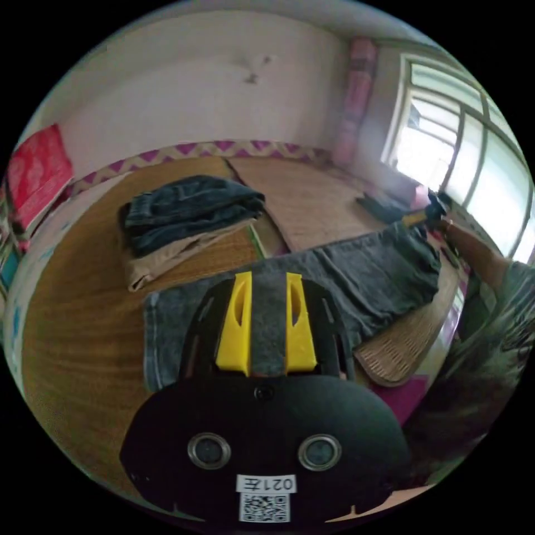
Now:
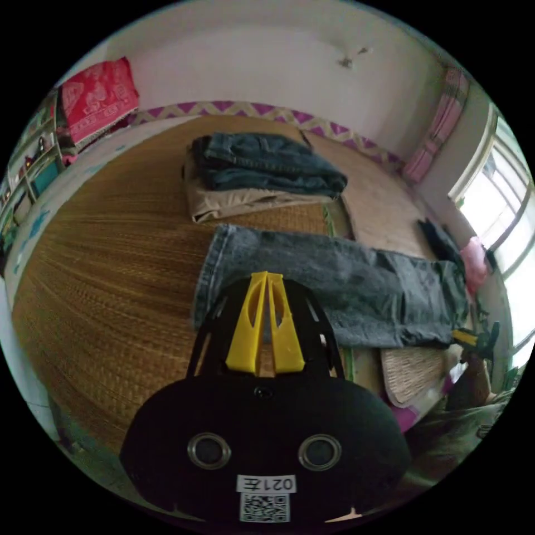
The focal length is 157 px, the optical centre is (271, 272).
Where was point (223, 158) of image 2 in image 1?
[142, 223]
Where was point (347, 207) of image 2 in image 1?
[274, 219]
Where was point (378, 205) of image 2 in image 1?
[310, 204]
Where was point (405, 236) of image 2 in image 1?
[345, 220]
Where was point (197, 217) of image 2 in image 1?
[134, 286]
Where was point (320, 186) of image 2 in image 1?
[239, 213]
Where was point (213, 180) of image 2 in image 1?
[137, 247]
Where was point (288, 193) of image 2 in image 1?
[210, 231]
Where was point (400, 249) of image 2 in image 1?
[341, 235]
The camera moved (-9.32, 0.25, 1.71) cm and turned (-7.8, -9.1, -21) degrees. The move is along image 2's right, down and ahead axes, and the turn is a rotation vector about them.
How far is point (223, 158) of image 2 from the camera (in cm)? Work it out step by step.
Same point in image 1: (142, 223)
Lens distortion: too large to triangulate
Depth ≈ 31.1 cm
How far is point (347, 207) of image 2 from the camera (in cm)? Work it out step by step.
Same point in image 1: (274, 219)
Lens distortion: too large to triangulate
Depth ≈ 51.3 cm
